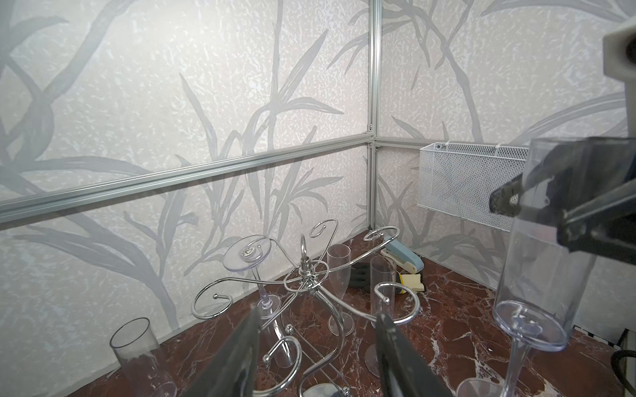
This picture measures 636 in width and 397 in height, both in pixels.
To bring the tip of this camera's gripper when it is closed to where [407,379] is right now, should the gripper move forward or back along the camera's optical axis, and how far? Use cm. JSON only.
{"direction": "back", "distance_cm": 3.3}

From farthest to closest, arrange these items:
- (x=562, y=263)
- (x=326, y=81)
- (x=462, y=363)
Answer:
(x=326, y=81) → (x=462, y=363) → (x=562, y=263)

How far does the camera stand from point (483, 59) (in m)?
0.60

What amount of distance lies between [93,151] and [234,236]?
1.192 ft

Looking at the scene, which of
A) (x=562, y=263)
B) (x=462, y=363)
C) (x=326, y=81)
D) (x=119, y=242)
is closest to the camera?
(x=562, y=263)

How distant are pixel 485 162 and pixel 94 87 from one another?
915mm

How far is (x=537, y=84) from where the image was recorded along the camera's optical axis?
0.53 metres

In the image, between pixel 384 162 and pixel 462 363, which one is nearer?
pixel 462 363

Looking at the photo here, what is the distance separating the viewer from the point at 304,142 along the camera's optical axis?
0.75 m

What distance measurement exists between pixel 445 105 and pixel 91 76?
2.884 feet

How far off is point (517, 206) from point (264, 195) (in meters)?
0.63

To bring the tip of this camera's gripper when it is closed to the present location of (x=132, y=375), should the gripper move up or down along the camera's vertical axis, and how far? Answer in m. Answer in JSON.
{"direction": "down", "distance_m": 0.186}

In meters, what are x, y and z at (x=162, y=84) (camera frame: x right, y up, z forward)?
(-0.342, 0.234, 0.492)

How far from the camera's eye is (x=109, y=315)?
20.76 inches

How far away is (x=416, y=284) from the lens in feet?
2.19

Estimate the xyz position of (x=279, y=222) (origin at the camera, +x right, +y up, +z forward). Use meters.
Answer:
(-0.128, -0.078, 0.766)

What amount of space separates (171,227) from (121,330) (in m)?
0.28

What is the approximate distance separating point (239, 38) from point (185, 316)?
72.3 centimetres

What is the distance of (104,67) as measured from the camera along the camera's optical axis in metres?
0.43

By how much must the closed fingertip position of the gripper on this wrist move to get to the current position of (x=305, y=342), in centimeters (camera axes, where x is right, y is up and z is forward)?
(-2.8, -28.0, 45.1)

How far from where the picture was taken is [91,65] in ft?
1.38

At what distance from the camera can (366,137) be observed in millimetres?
896

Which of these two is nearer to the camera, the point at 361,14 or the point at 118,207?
the point at 118,207

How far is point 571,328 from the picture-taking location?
16.0 centimetres

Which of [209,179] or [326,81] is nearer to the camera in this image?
[209,179]

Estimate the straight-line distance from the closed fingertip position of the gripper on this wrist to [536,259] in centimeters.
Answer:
16.9

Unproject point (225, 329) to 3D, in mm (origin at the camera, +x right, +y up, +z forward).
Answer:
(-246, -329, 595)
